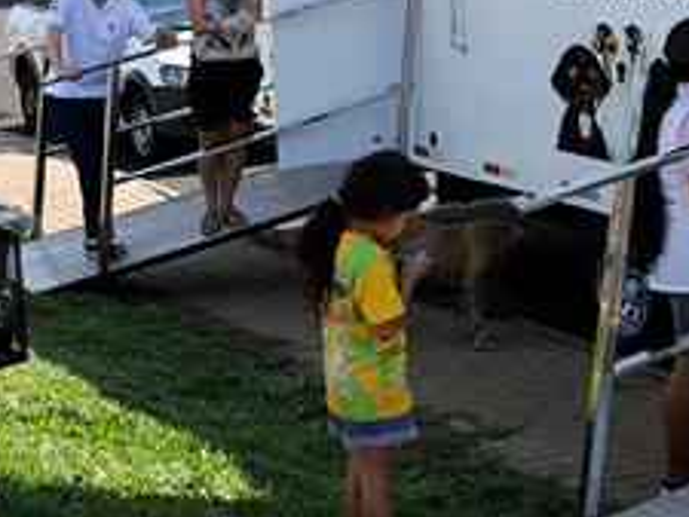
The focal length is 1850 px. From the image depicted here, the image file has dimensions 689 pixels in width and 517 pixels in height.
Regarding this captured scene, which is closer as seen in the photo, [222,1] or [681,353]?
[681,353]

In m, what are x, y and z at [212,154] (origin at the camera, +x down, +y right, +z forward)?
(-0.53, -0.67, 9.37)

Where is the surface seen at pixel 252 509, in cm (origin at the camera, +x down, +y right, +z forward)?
(81, -30, 606)

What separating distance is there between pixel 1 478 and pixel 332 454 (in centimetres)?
133

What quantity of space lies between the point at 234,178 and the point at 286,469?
3.24 meters

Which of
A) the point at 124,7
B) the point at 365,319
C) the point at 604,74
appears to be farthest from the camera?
the point at 124,7

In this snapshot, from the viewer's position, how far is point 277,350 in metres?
8.55

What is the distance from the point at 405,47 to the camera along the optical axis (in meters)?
9.76

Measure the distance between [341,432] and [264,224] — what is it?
14.3 feet

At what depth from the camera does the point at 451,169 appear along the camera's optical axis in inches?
383

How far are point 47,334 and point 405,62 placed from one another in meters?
2.55

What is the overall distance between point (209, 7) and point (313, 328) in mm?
1700

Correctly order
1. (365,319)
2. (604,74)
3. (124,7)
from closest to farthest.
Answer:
(365,319)
(604,74)
(124,7)

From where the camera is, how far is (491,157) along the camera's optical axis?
30.6 feet

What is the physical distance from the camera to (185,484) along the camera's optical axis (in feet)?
20.5

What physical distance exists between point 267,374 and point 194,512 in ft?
6.99

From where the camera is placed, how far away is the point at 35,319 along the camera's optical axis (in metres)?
8.77

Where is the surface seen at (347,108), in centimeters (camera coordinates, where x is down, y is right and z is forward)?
(-82, 2, 1001)

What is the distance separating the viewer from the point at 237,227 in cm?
951

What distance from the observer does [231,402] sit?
757cm

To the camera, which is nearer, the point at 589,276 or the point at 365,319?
the point at 365,319

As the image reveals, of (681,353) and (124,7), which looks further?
(124,7)

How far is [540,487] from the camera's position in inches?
262
